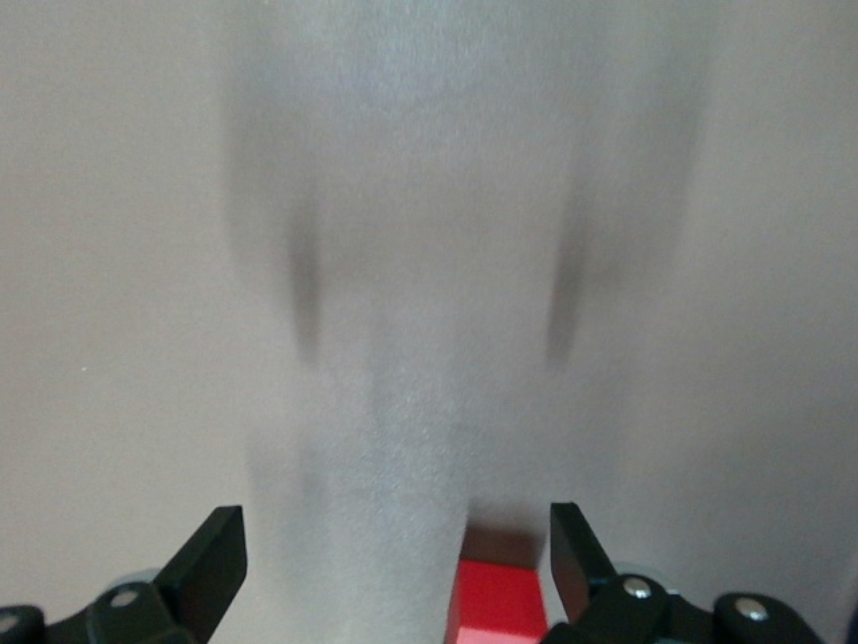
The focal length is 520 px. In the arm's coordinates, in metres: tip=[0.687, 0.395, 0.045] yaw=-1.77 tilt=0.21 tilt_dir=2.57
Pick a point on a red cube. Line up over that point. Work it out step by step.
Red cube: at (499, 604)
Spot straight below the gripper: (412, 436)
Error right in the picture ~ 0.035 m
Error up in the picture ~ -0.062 m
Picture right, in the arm's axes = (cos(yaw), sin(yaw)) = (cos(-1.77), sin(-1.77)) = (-0.198, -0.980)
Picture up, in the arm's axes = (-sin(yaw), cos(yaw)) = (0.980, -0.198)
Move = error right * picture right + error up * picture up = 0.035 * (-0.198, -0.980) + (-0.062) * (0.980, -0.198) = (-0.068, -0.022) m
New position = tip + move = (0.687, 0.395) + (-0.068, -0.022) = (0.619, 0.373) m
Length of the move = sqrt((-0.068)**2 + (-0.022)**2) = 0.071 m
Lined up already (within 0.02 m)? 0.071 >= 0.02, so no
